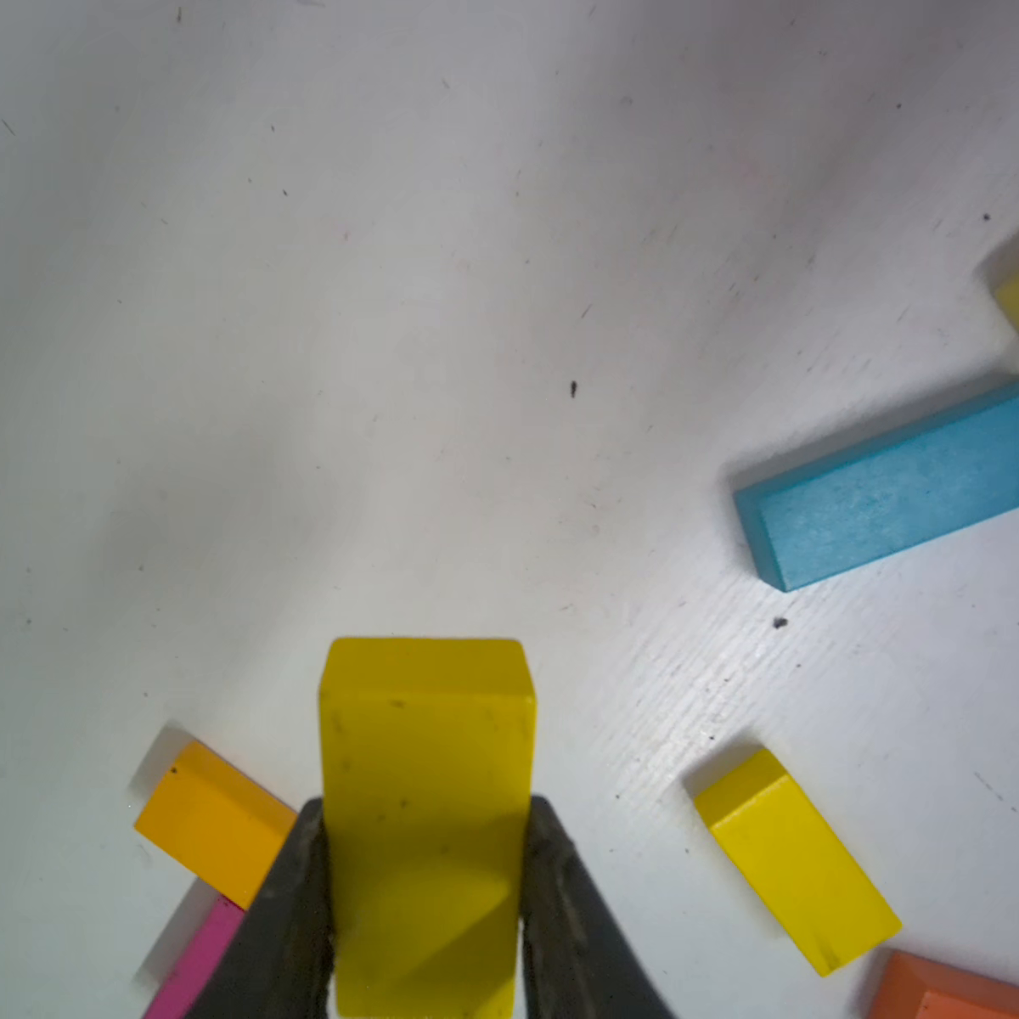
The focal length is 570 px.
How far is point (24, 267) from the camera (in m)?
0.192
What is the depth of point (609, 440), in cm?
18.2
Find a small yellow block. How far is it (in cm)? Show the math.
Pixel: (759, 815)
Opposite edges: (757, 893), (835, 835)
Size in pixels = √((835 - 757)² + (893 - 835)²) = 97 px
Physical size ≈ 2.9 cm
Depth = focal length · physical size / size in pixels = 570 · 2.9 / 97 = 17.0 cm
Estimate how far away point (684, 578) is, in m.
0.185
